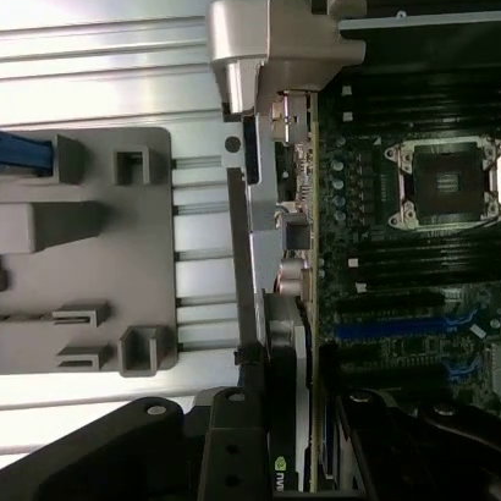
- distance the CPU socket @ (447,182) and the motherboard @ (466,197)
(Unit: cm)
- Approximately 2.0 cm
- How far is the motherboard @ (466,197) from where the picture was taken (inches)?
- Approximately 15.6 in
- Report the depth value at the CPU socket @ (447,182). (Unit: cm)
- Approximately 39.6 cm
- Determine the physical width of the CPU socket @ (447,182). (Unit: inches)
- Approximately 3.2 in
